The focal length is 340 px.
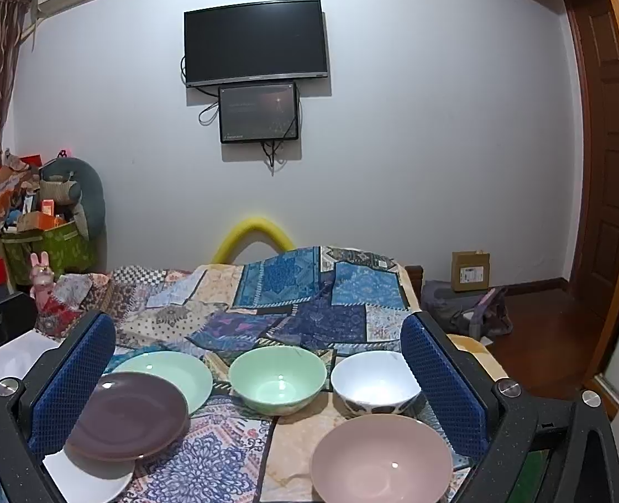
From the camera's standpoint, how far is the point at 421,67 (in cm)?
157.9

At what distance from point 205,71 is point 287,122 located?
0.503 meters

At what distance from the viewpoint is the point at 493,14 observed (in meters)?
1.473

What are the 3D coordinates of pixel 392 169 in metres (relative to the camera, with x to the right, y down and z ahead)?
(0.444, -0.421, 1.735)

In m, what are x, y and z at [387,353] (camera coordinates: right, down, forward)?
(0.134, 0.170, 0.546)

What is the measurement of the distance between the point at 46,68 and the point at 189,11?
106.8 centimetres

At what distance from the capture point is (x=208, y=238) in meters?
1.818

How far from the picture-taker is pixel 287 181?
1.742 m

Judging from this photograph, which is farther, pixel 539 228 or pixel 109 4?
pixel 539 228

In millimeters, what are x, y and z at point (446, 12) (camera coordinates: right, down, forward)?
(846, -1303, 1481)

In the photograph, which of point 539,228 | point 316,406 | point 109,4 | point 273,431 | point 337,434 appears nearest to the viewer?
point 337,434

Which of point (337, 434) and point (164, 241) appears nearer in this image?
point (337, 434)

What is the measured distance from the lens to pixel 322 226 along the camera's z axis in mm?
1817

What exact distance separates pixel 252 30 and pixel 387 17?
28.92 inches

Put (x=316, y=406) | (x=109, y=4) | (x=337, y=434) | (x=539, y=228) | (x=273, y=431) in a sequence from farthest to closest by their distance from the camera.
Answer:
1. (x=539, y=228)
2. (x=109, y=4)
3. (x=316, y=406)
4. (x=273, y=431)
5. (x=337, y=434)

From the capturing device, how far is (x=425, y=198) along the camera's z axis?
1.786 meters

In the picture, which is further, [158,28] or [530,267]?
[530,267]

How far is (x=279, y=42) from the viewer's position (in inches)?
57.70

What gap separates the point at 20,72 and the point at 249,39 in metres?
1.665

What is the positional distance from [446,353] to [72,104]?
224.7 centimetres

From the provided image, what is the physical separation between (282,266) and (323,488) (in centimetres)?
77.6

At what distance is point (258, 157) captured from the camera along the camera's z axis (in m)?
1.701

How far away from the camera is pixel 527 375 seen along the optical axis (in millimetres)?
1282
